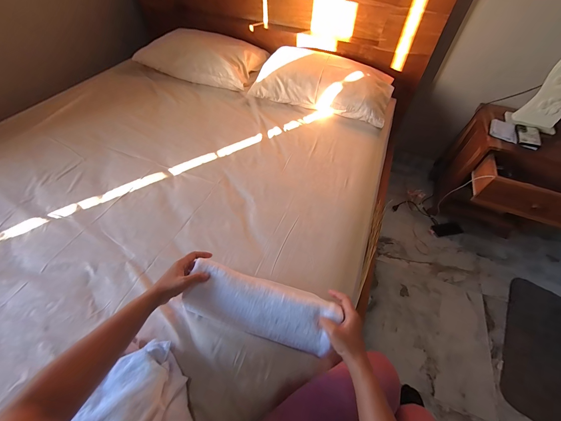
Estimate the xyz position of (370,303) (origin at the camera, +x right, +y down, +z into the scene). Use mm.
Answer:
(415, 429, 1117)

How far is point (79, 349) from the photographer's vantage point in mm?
356

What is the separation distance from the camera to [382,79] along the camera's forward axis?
46.70 inches

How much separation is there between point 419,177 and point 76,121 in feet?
6.589

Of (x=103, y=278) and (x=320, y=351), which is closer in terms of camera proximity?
(x=320, y=351)

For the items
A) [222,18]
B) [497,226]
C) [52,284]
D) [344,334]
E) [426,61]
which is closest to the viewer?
[344,334]

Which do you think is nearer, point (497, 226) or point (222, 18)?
point (497, 226)

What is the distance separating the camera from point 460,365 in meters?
0.961

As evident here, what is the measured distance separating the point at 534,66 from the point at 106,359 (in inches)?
70.36

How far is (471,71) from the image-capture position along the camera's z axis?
48.83 inches

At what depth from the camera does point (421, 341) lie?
102.5cm

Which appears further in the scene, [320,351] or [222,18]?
[222,18]

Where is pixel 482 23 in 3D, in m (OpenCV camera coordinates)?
(0.932, -0.862, 1.116)

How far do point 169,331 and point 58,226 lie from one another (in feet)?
1.628

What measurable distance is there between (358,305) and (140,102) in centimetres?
132.4

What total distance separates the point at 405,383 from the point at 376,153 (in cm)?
90.3

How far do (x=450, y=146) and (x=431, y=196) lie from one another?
329mm

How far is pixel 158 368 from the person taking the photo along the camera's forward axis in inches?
17.46

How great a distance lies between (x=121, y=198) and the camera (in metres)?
0.800

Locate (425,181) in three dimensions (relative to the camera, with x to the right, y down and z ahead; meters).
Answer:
(1.006, -0.200, 1.678)

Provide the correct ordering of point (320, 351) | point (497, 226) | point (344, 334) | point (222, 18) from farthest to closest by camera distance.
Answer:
point (222, 18), point (497, 226), point (320, 351), point (344, 334)

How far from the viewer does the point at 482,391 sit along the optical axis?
2.982 ft

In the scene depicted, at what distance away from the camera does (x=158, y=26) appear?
1790mm
